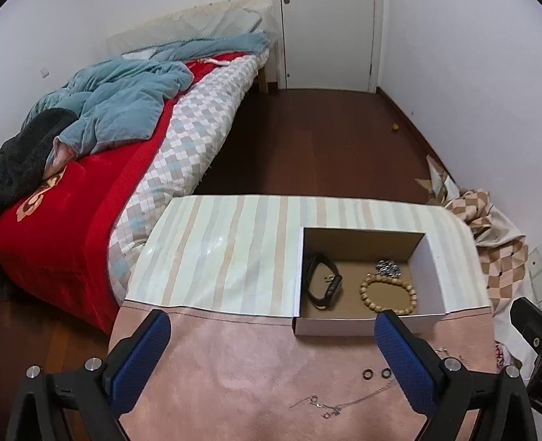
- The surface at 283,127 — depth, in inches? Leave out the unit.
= 60.9
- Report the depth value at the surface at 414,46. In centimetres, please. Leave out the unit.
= 115.2
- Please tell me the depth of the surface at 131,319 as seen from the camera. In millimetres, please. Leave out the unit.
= 301
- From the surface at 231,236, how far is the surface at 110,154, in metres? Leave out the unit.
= 0.426
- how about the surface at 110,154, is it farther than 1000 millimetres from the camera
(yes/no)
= no
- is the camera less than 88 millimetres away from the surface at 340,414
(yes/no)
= no
